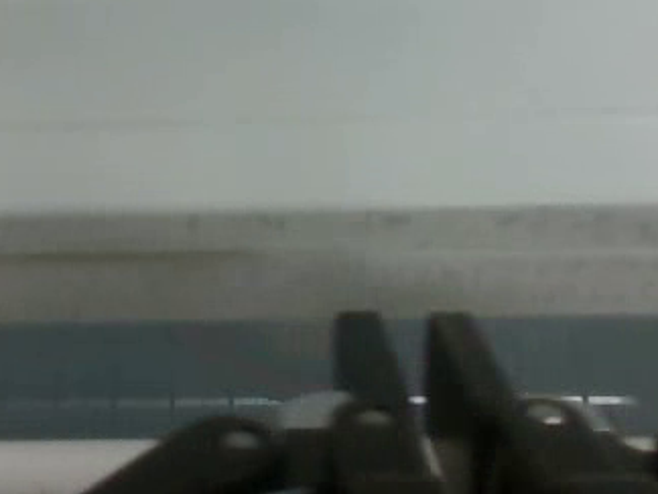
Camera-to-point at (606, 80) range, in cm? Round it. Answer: 25 cm
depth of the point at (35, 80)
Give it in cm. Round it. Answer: 25 cm
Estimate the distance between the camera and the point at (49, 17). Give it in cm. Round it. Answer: 25 cm
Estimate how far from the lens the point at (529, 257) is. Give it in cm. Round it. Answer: 25 cm
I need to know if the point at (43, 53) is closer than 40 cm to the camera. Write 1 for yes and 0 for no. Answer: 1
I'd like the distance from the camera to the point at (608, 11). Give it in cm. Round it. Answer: 26 cm
